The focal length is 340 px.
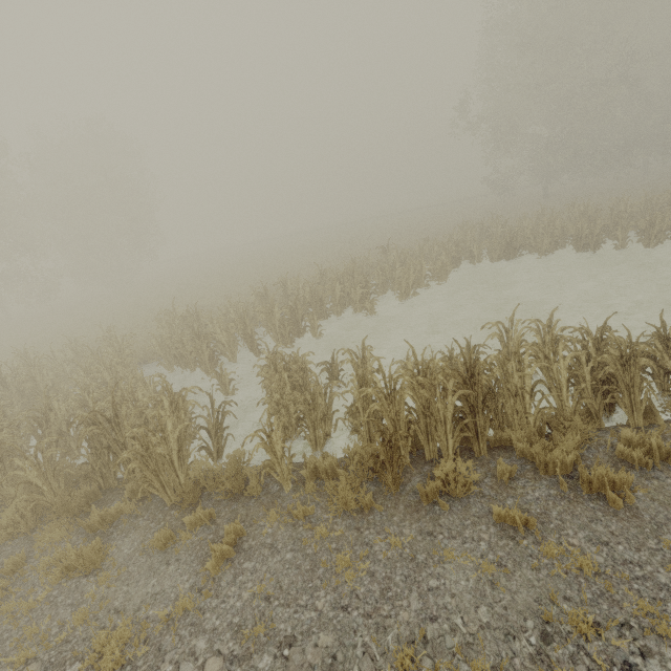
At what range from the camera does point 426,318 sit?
44.2 ft

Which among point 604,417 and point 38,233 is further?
point 38,233

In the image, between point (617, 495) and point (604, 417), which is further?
point (604, 417)

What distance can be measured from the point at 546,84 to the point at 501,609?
105 feet

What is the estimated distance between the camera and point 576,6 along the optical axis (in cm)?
2353

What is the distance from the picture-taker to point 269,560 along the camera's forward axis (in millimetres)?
4641

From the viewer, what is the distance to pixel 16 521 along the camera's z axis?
5.84 m

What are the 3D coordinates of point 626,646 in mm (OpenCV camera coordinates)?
(2701, 2886, 3115)

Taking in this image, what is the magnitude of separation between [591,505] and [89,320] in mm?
28101

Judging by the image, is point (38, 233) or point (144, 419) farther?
point (38, 233)

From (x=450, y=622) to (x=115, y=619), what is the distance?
418 cm

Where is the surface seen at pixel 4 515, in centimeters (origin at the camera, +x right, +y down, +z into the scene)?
(-571, 310, 579)

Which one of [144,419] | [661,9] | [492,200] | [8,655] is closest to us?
[8,655]

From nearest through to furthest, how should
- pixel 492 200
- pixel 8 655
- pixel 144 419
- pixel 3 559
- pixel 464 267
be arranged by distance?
pixel 8 655, pixel 3 559, pixel 144 419, pixel 464 267, pixel 492 200

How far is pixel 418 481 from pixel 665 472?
10.9 feet

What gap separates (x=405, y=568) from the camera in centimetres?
417

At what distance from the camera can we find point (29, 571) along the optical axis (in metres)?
5.29

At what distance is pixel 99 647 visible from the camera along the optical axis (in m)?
3.96

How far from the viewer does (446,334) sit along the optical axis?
38.7 ft

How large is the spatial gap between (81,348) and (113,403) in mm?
8834

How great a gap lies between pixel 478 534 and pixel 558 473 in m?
1.40

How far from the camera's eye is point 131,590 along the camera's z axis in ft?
15.3
